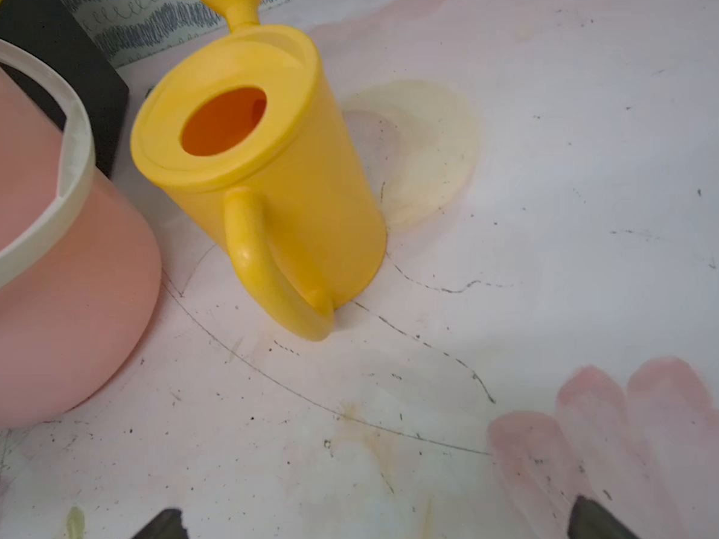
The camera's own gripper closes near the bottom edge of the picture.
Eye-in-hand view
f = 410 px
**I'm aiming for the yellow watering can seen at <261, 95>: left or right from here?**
left

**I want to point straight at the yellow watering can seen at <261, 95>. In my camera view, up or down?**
up

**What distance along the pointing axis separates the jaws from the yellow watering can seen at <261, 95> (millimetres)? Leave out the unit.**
136

